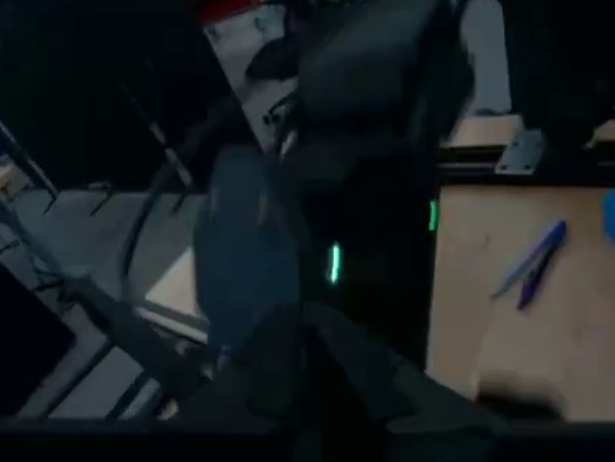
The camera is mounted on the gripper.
- how far is the surface at (94, 235) from the surface at (158, 231) in real life
- 609 millimetres
- how far is the surface at (580, 279) from the surface at (449, 368) in real life
- 178 millimetres
- how far is the surface at (537, 375) from the surface at (460, 140) in real life
- 449 millimetres
- Does the surface at (449, 368) sit beyond the 900 millimetres mark from the camera? True or false?
- False
